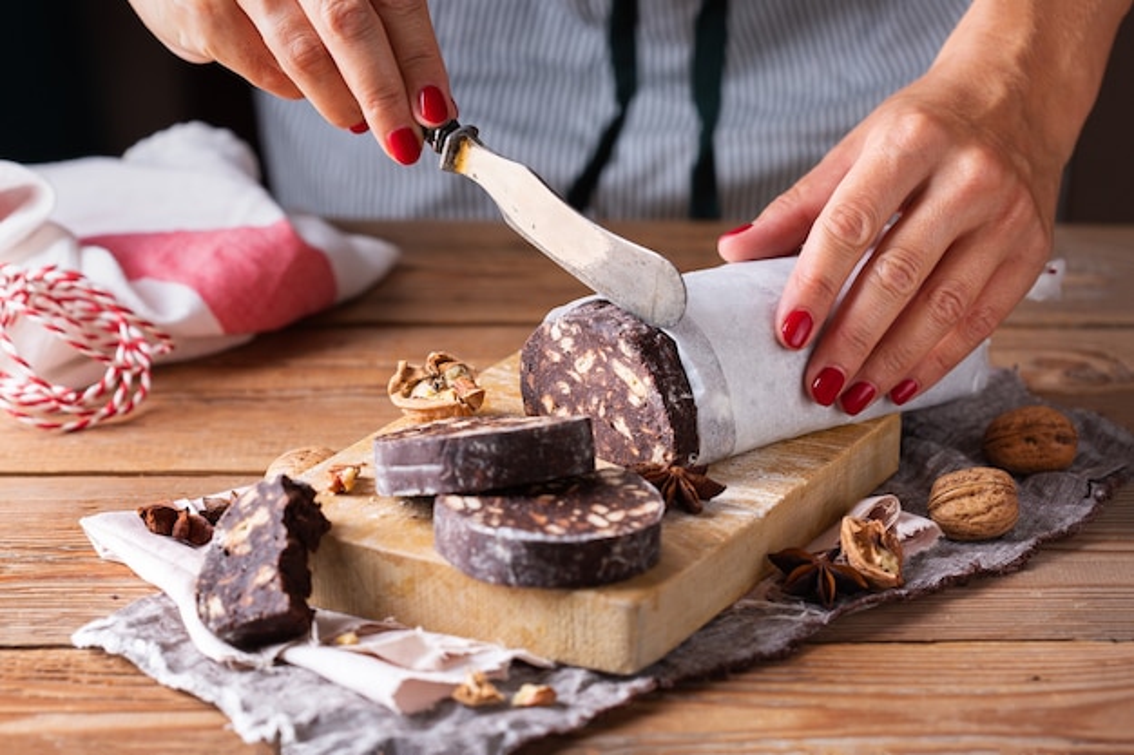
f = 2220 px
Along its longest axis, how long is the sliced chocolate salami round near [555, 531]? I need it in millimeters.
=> 80 millimetres.
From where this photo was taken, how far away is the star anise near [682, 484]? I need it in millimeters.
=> 843 millimetres.
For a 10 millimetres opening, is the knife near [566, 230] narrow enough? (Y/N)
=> N.
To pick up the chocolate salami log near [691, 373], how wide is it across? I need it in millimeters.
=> 77 millimetres.
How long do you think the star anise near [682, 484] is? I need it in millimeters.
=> 35 millimetres.
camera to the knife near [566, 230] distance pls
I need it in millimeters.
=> 876 millimetres.
